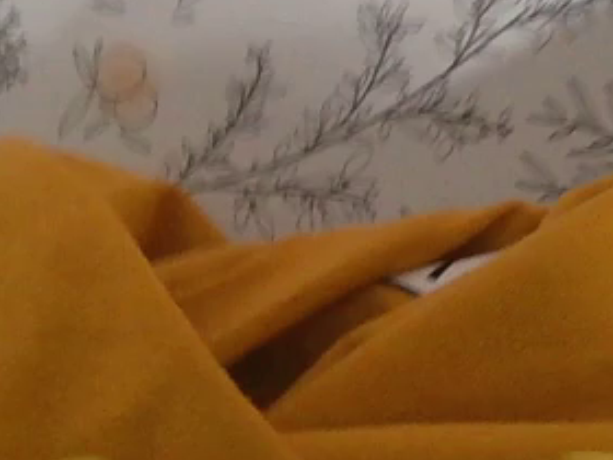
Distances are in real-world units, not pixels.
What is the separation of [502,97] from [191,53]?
0.192 feet

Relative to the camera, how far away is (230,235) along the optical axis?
156mm

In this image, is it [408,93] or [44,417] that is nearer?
[44,417]

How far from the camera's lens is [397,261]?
131 mm

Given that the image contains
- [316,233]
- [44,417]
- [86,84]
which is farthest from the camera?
[86,84]

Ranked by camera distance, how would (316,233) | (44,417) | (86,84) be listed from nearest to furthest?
(44,417) < (316,233) < (86,84)

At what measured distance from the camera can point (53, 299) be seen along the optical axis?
0.097 meters

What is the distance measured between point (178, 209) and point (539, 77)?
6.8cm

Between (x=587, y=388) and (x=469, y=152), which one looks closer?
(x=587, y=388)

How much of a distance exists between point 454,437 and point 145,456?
0.034 metres

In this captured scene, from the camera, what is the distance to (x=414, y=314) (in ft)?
0.361

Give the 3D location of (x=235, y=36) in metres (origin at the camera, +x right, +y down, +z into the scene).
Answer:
(-0.013, -0.037, 0.160)

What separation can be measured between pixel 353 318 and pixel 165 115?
0.058 m

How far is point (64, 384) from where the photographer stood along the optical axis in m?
0.094

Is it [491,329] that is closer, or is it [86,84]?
[491,329]

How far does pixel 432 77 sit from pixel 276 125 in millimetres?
30

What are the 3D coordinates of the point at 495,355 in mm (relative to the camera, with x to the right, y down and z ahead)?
(23, 15, 105)

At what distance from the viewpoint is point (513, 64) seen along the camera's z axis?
0.149 meters

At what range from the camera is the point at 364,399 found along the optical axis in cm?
10.6

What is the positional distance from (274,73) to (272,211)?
0.026 m

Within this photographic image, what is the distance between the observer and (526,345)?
10.5 centimetres

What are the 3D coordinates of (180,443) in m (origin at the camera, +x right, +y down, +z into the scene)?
(-0.013, 0.023, 0.092)

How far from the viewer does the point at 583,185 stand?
0.474 feet
